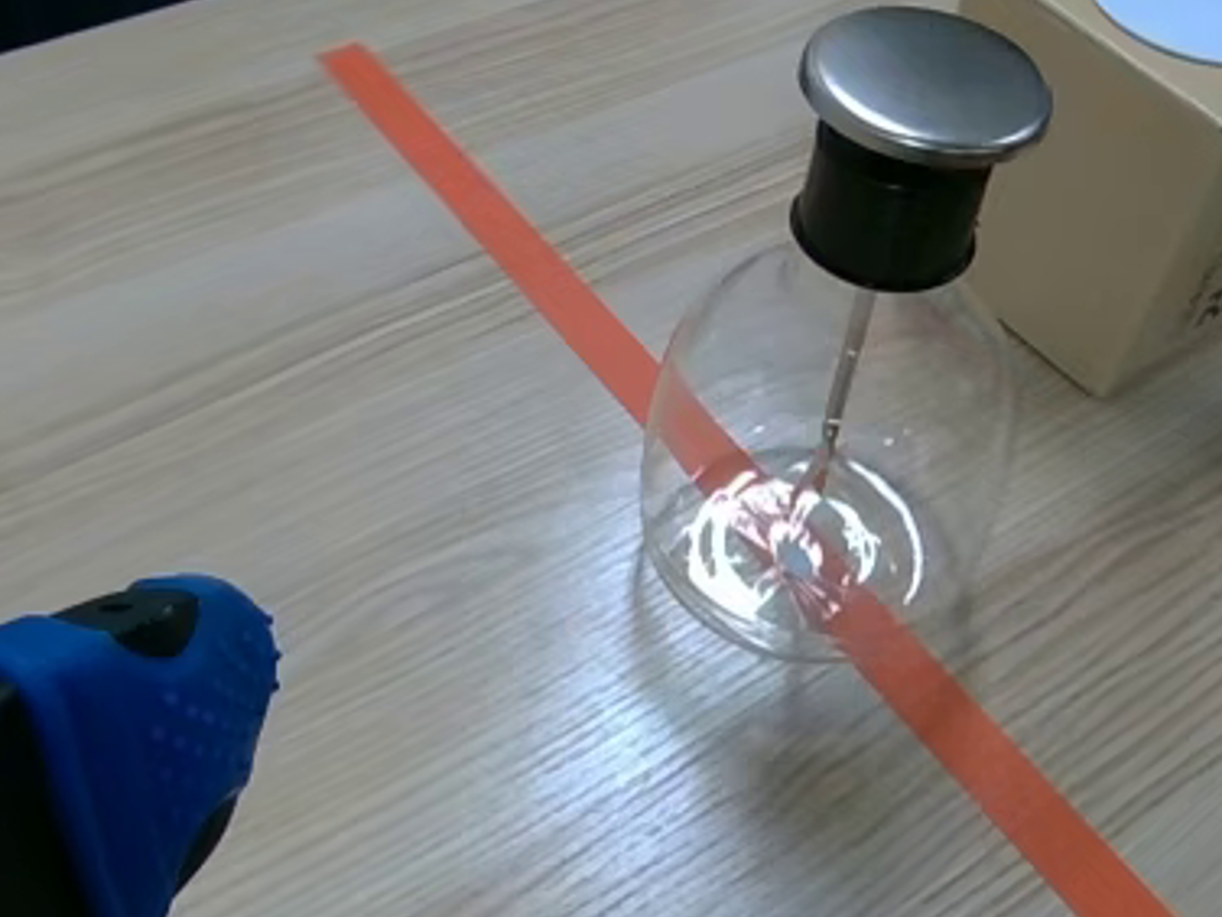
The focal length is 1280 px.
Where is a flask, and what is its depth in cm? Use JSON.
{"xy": [833, 421], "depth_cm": 29.2}
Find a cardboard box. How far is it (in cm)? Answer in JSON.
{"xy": [1184, 193], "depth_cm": 34.8}
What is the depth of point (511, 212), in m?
0.443
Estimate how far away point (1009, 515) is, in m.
0.383
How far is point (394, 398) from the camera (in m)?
0.391
